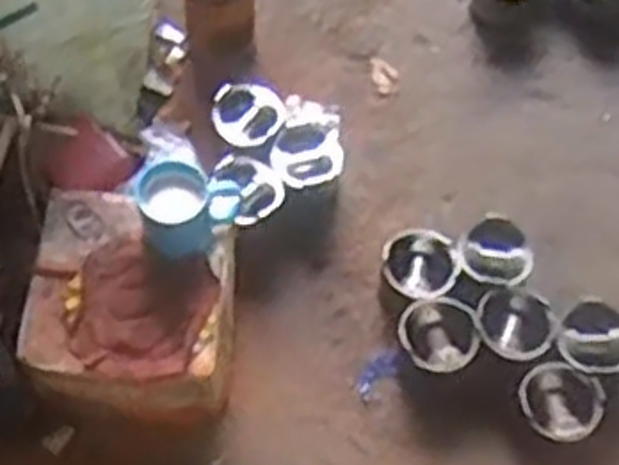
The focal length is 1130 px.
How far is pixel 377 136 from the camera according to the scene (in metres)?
1.581

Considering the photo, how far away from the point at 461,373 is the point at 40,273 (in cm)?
50.5

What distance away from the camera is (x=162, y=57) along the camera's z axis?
1.613 m

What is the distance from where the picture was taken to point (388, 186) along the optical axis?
60.67 inches

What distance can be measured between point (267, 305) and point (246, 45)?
40.3 centimetres

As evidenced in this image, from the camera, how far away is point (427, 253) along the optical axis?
4.582ft

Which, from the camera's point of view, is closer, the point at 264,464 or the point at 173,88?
the point at 264,464

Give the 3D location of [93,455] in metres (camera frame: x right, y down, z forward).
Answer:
(-0.252, 0.260, 1.301)

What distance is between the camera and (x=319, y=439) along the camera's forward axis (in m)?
1.346

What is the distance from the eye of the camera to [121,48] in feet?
4.999

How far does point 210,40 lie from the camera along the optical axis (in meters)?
1.585

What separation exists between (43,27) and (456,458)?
72.9cm

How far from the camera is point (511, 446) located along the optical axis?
1316mm

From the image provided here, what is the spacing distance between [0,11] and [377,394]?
65.8cm

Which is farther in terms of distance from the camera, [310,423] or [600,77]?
[600,77]

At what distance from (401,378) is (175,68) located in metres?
0.555

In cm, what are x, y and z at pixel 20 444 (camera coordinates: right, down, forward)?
(-33.6, 24.6, 129.0)

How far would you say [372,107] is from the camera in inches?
63.18

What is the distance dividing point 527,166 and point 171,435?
0.611m

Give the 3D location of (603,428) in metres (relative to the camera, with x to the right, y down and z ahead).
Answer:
(0.335, 0.223, 1.307)

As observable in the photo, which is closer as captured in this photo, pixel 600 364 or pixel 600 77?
pixel 600 364

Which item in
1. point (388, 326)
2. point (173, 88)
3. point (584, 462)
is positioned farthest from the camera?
point (173, 88)

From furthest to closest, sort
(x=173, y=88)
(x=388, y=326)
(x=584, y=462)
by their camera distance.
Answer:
(x=173, y=88) → (x=388, y=326) → (x=584, y=462)
